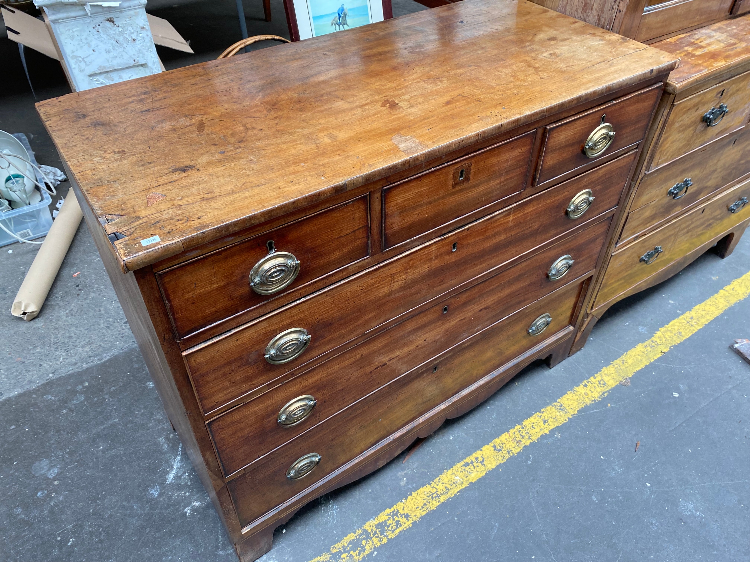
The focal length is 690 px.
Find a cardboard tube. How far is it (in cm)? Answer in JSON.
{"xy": [48, 261], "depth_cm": 213.5}
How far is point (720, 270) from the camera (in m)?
2.201
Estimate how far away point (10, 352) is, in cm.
190.1
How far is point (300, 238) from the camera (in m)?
1.047
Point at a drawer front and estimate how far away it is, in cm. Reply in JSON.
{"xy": [397, 286], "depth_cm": 124.2}
